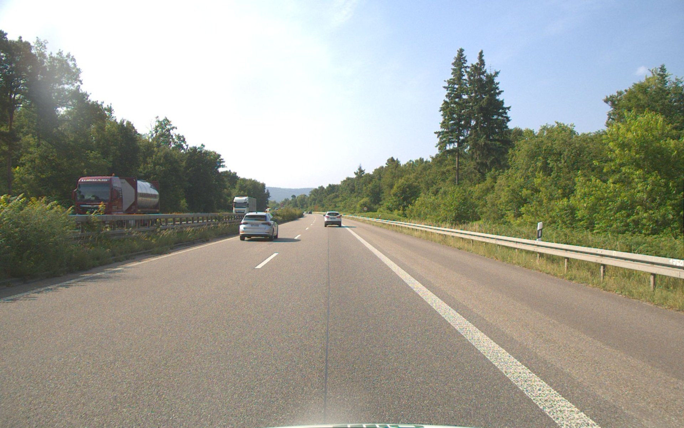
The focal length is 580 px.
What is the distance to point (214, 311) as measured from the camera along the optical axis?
9.07m

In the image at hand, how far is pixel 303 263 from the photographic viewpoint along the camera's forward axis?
17502mm

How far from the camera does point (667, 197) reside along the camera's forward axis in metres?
19.5

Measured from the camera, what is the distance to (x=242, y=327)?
785cm

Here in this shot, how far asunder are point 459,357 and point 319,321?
2.52 meters

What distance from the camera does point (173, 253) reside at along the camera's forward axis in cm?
2196

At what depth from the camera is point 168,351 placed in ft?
21.1

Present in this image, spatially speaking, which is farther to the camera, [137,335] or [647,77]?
[647,77]

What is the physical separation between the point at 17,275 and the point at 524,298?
10.1 meters

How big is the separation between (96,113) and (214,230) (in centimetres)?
4645

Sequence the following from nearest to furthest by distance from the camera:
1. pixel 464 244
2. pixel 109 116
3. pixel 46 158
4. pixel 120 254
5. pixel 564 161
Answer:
pixel 120 254 → pixel 464 244 → pixel 564 161 → pixel 46 158 → pixel 109 116

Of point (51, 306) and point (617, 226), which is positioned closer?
point (51, 306)

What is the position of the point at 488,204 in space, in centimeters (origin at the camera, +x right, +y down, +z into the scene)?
(1660, -62, 6755)

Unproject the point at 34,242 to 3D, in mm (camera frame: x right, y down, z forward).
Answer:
(-7085, 691, 13028)

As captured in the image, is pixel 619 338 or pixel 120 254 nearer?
pixel 619 338

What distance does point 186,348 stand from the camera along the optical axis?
21.7 feet

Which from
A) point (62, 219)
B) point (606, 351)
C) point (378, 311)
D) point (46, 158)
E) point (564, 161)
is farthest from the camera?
point (46, 158)

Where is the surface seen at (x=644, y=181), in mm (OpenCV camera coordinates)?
(9971, -917, 19321)

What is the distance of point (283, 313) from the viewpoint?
888cm

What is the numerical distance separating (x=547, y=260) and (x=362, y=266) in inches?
222

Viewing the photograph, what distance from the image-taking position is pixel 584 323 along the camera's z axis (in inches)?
327

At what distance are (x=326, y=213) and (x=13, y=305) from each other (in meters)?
50.5

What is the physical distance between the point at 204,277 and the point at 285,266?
3391 mm
